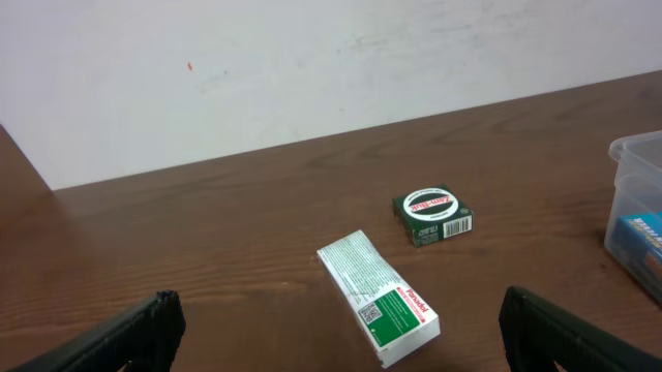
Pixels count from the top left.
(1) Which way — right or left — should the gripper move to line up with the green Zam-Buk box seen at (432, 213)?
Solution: right
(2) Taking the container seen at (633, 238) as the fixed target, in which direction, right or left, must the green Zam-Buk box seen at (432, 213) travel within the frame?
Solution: right
